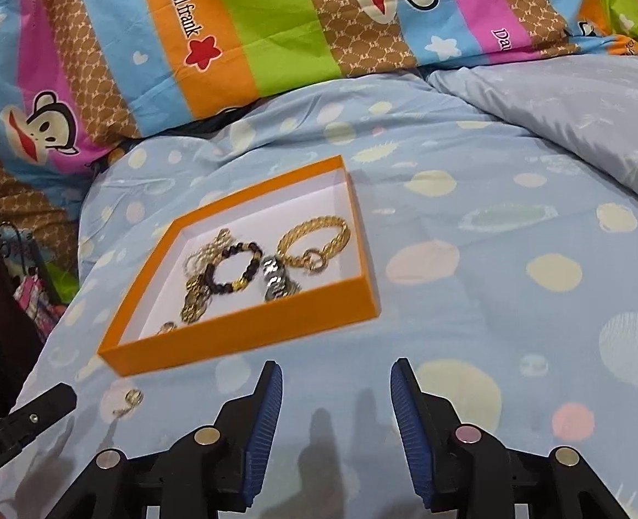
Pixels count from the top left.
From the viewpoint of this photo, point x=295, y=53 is 54.3 centimetres away.
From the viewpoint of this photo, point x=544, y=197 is 22.3 centimetres away.
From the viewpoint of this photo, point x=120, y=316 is 24.9 centimetres away.
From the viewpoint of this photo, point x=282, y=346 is 19.5 centimetres away.
